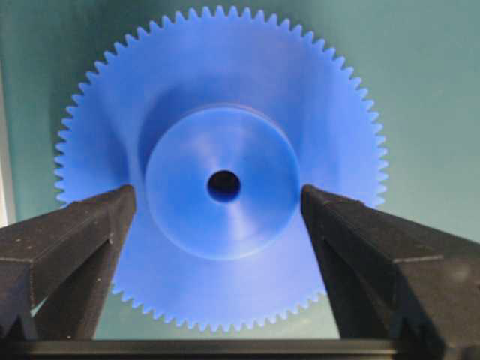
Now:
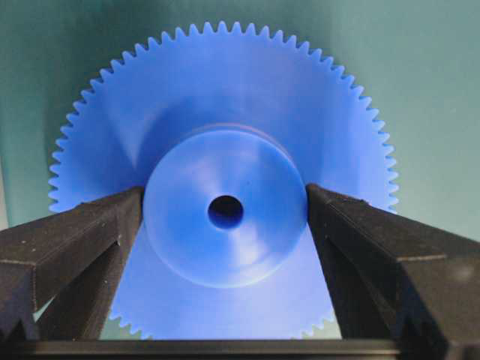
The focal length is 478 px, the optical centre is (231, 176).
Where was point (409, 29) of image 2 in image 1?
[398, 23]
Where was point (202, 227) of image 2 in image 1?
[201, 202]
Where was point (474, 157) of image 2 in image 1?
[461, 147]
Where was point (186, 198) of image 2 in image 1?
[184, 176]
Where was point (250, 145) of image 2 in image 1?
[246, 122]
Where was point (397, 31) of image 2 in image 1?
[386, 25]
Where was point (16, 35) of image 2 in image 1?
[24, 24]
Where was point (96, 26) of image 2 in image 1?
[100, 16]
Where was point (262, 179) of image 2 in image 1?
[257, 158]
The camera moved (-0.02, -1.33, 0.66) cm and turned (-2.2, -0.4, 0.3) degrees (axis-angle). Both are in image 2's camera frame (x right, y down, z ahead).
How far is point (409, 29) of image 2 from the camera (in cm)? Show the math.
Match in image 1: (398, 23)
Lens distortion: small
Without the rotation = (398, 23) rotated by (2.2, 0.4, -0.3) degrees = (403, 1)
Disparity in y = 1 - 29 = -28 px
Pixels from centre = 1 - 176 = -175 px
Depth = (focal length * move down - pixels from centre * move ahead) / disparity = (478 * (-1.33) - (-175) * 0.66) / (-28) = (-635.74 - (-115.5)) / (-28) = -520.24 / (-28) = 18.6 cm
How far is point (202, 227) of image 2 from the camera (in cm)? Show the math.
Match in image 1: (201, 202)
Lens distortion: small
Without the rotation = (201, 202) rotated by (2.2, 0.4, -0.3) degrees = (204, 184)
Disparity in y = 184 - 227 = -43 px
Pixels from centre = 184 - 176 = 8 px
Depth = (focal length * move down - pixels from centre * move ahead) / disparity = (478 * (-1.33) - 8 * 0.66) / (-43) = (-635.74 - 5.28) / (-43) = -641.02 / (-43) = 14.9 cm
